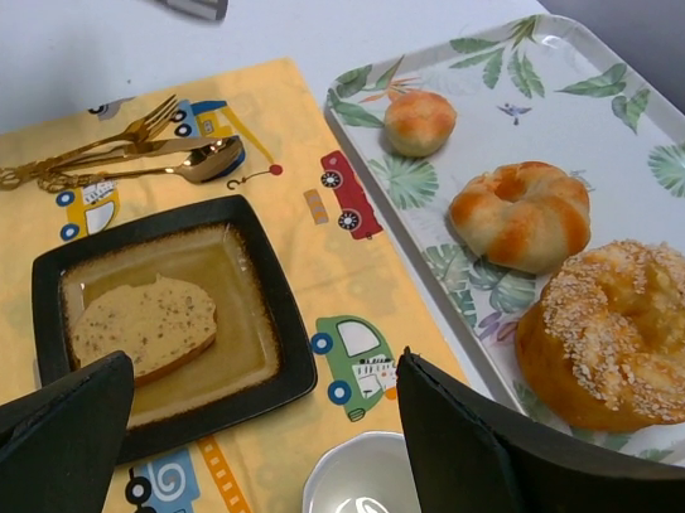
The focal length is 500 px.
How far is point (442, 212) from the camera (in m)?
0.445
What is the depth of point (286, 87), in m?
0.529
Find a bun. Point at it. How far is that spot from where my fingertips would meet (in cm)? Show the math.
Where the fingertips would meet: at (264, 365), depth ~ 14.9 cm
Bun: at (420, 119), depth ~ 44.7 cm
Ahead = object depth - fingertip depth = 44.7 - 14.9 = 29.8 cm
Right of the fingertips ~ 12.9 cm
Down from the fingertips ~ -19.0 cm
Straight-line distance = sqrt(ahead**2 + right**2 + down**2) = sqrt(29.8**2 + 12.9**2 + (-19.0)**2) = 37.6 cm
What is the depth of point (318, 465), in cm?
24.8
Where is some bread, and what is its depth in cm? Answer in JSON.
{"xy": [521, 214], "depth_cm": 38.6}
